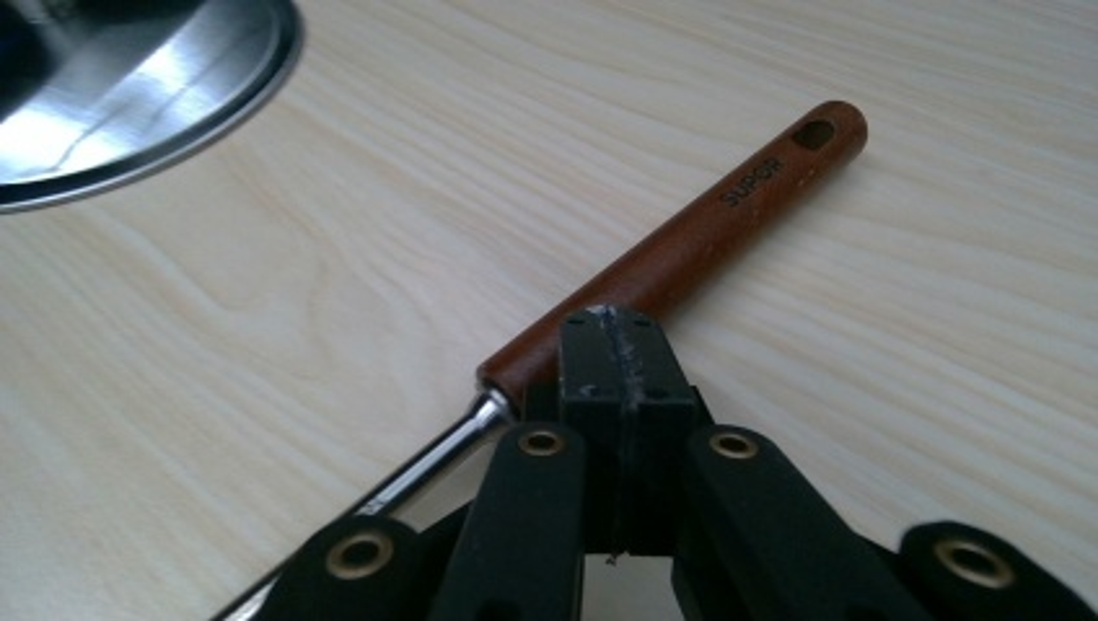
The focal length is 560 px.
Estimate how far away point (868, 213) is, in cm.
14.7
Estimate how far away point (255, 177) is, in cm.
16.3
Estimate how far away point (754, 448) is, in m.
0.068
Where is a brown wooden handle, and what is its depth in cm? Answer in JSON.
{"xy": [661, 270], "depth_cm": 11.6}
